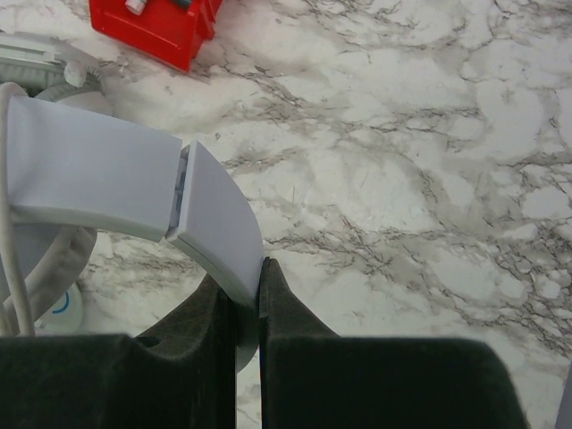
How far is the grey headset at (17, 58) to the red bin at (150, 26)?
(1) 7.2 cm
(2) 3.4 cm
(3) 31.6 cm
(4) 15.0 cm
4
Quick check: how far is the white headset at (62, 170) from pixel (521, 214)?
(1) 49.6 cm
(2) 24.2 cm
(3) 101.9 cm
1
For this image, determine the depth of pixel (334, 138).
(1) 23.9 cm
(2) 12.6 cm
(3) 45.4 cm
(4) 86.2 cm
3
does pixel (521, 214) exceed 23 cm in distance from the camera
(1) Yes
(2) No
1
